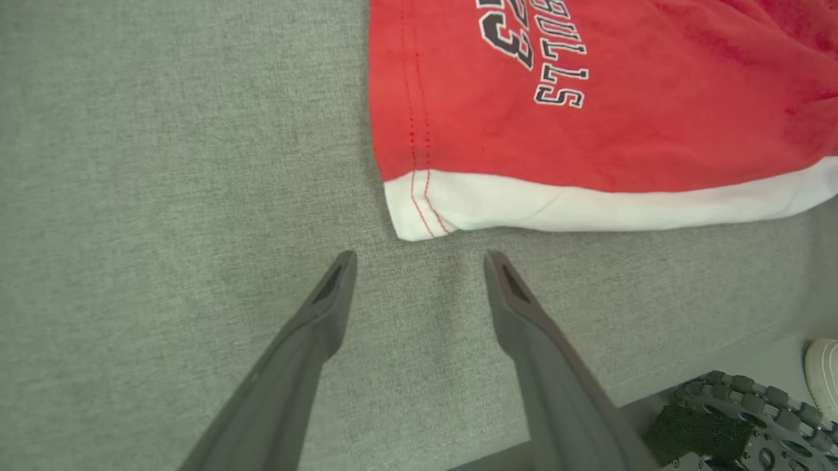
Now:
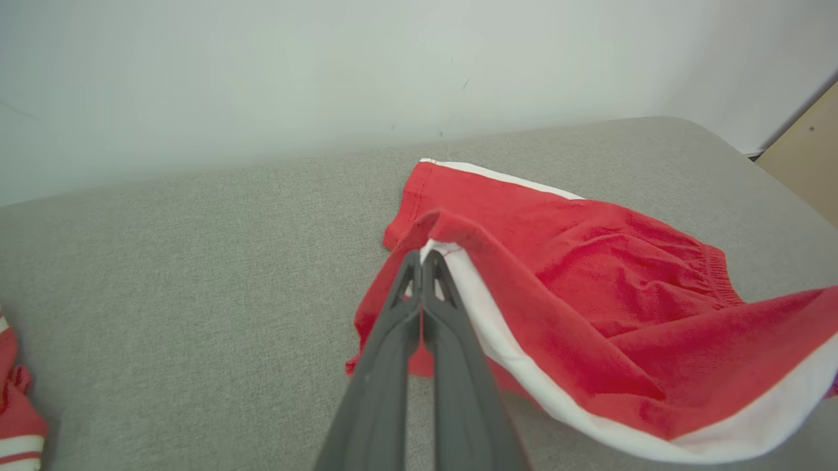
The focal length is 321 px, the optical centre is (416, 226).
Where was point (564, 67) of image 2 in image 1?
out of view
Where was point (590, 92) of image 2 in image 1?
out of view
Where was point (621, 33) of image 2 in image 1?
out of view
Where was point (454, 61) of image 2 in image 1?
out of view
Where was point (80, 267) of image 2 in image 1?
out of view
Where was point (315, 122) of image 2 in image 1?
out of view
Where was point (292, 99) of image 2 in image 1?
out of view
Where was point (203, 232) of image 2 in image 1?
out of view
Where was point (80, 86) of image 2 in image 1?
out of view
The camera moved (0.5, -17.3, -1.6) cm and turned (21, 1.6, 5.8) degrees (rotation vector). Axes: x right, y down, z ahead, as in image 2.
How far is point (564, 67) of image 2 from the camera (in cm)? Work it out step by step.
Same point in image 1: out of view, so can't triangulate
Estimated depth: about 53.7 cm
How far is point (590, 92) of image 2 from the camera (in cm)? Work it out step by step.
Same point in image 1: out of view, so can't triangulate
Estimated depth: about 60.2 cm
